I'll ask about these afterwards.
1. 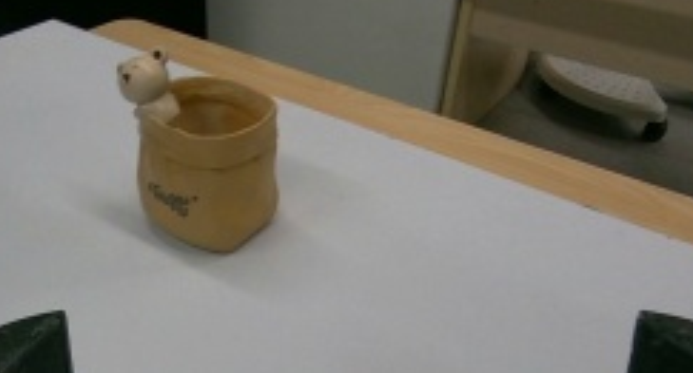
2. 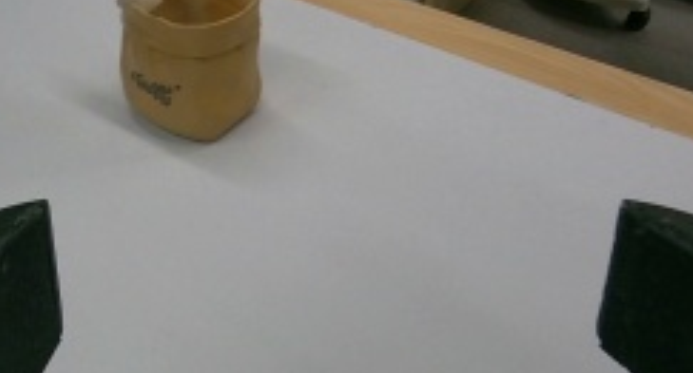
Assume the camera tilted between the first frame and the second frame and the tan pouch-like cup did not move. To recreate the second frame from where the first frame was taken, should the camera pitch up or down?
down
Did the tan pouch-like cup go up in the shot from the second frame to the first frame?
no
